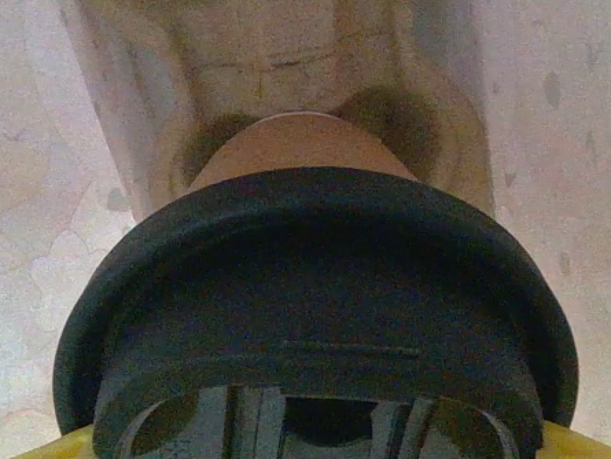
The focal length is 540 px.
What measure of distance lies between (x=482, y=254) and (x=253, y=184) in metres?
0.04

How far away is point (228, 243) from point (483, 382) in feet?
0.14

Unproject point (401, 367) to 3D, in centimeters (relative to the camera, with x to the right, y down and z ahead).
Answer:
(1.2, 1.7, 6.7)

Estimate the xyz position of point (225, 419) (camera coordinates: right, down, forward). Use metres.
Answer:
(-0.011, 0.027, 0.074)

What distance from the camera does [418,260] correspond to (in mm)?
84

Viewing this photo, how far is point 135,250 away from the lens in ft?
0.27

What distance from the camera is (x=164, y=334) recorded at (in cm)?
7.5

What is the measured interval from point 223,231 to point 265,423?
0.03 meters

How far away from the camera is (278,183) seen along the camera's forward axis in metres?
0.08

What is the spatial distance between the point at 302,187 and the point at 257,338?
1.00 inches

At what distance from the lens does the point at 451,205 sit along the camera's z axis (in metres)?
0.09

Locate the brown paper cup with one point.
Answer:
(284,153)

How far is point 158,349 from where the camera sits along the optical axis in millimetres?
73

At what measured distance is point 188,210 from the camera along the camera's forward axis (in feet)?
0.27

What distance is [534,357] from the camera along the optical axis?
0.09 m
